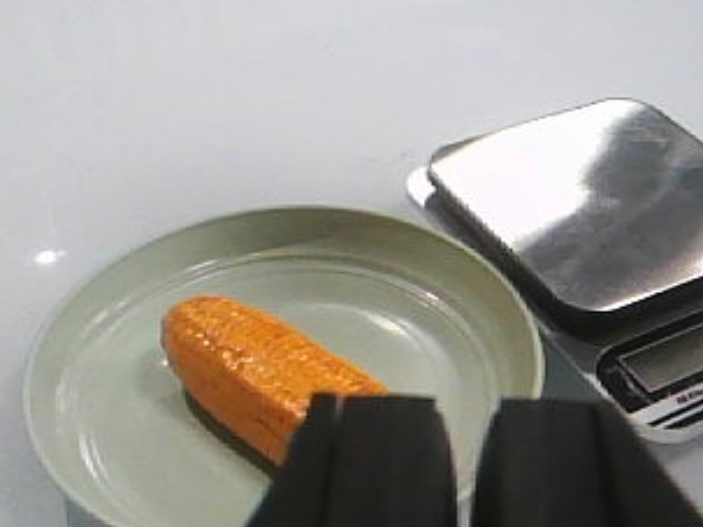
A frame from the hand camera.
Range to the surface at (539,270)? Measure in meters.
0.475 m
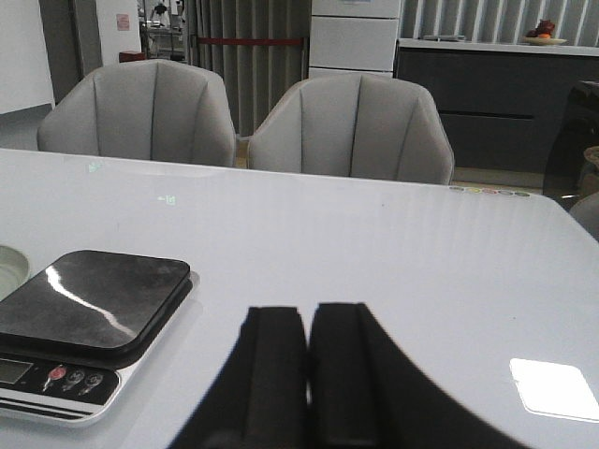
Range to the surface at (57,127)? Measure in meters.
1.121 m
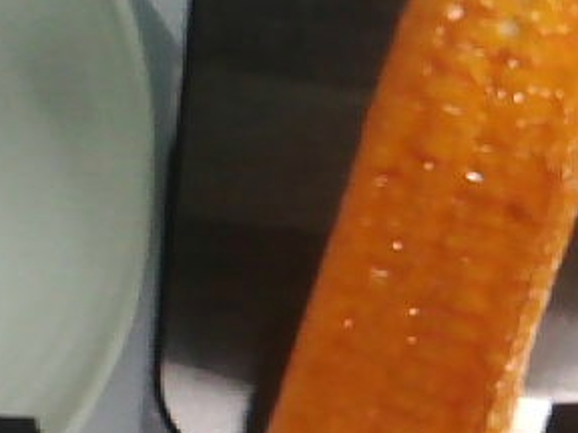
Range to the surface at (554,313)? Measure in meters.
0.180 m
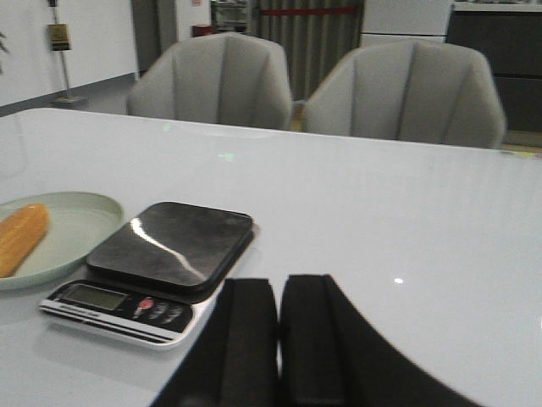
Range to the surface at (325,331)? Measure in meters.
0.089 m
